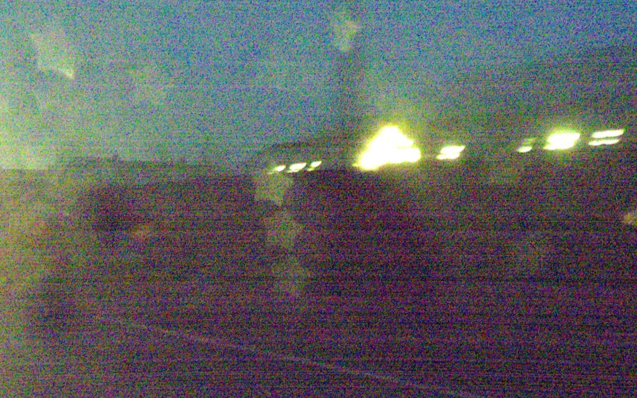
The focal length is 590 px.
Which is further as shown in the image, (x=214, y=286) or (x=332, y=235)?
(x=214, y=286)

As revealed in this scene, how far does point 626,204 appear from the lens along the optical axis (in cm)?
610

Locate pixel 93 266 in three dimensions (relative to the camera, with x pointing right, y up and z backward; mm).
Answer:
(-4278, -1257, -11281)

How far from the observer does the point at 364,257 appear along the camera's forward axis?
841cm

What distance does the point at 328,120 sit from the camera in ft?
164

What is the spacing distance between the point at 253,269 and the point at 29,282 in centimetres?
771

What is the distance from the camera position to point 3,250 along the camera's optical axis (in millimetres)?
17265

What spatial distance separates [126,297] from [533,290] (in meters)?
7.67

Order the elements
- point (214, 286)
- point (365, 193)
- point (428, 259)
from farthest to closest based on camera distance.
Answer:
point (214, 286), point (365, 193), point (428, 259)

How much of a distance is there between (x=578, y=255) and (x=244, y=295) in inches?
222

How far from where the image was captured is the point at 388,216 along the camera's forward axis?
809 cm

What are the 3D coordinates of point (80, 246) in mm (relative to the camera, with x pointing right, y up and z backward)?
(-5661, -1110, -14105)

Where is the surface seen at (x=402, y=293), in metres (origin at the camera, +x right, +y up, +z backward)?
(0.95, -1.04, -6.66)

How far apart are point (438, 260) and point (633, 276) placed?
2303mm

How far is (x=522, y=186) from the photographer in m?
6.81

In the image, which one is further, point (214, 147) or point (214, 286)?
point (214, 147)

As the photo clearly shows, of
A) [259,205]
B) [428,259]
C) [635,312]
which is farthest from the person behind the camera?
[259,205]

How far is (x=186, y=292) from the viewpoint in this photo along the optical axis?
9.86m

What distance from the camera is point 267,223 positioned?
31.9 feet

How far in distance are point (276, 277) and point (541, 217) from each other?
11.5 feet

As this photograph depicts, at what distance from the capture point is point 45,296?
1235 cm

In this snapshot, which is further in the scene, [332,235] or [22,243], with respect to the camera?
[22,243]

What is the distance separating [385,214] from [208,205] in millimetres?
3913
